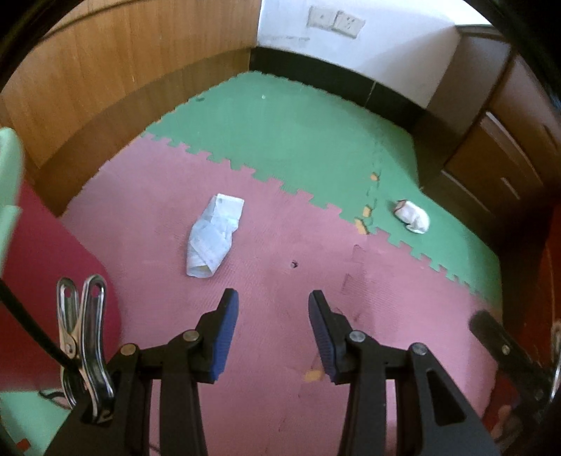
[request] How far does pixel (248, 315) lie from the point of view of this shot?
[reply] 0.264 m from the camera.
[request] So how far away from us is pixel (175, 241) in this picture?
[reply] Depth: 0.299 m.
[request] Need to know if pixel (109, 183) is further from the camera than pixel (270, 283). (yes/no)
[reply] yes
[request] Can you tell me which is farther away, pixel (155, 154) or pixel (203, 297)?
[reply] Pixel (155, 154), it's more distant.
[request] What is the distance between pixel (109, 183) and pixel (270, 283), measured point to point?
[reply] The distance is about 0.371 m.
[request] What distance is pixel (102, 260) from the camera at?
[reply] That's 0.265 m.
